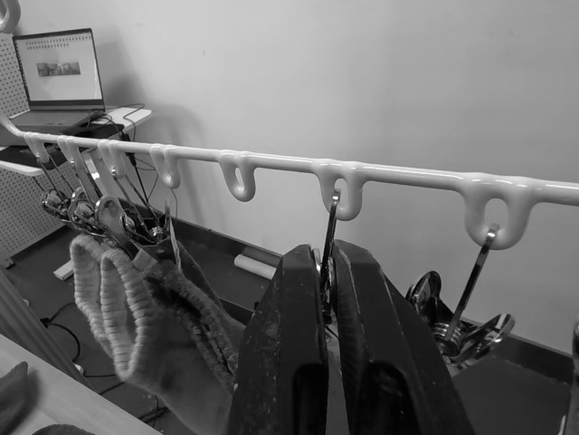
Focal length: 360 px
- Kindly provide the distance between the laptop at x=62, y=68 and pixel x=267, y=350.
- 136.2 centimeters
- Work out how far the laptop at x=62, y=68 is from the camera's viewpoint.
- 110.6 centimeters
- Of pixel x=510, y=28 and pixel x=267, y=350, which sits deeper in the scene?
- pixel x=510, y=28
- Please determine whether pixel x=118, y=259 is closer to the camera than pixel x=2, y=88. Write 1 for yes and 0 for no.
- 1
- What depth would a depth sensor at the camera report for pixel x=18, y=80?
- 126.9 centimeters
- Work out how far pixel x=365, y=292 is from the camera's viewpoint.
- 7.3 centimeters
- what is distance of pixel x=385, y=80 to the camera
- 78.0 centimeters
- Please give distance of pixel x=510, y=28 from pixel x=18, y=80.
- 154.3 centimeters
